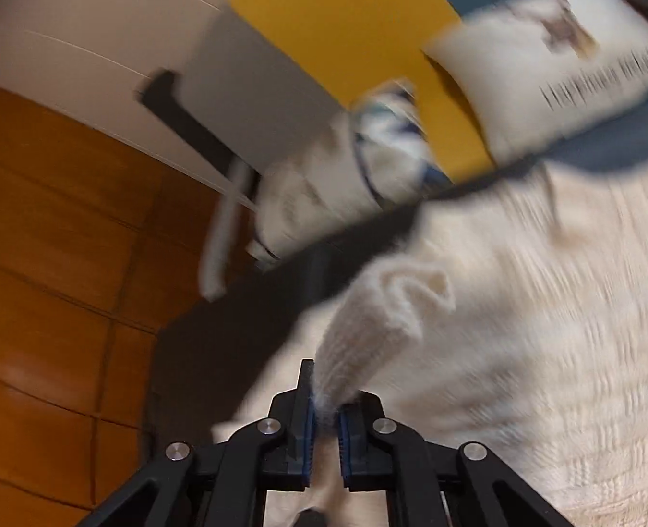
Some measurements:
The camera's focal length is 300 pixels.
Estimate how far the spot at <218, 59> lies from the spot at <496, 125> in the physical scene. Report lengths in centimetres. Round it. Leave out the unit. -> 70
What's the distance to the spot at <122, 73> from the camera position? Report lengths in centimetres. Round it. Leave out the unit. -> 80
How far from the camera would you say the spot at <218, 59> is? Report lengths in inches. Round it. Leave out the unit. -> 25
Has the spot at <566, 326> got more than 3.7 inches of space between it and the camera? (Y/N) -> Y
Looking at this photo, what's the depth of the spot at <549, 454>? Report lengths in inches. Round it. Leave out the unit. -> 4
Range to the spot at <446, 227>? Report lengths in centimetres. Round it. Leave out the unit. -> 22
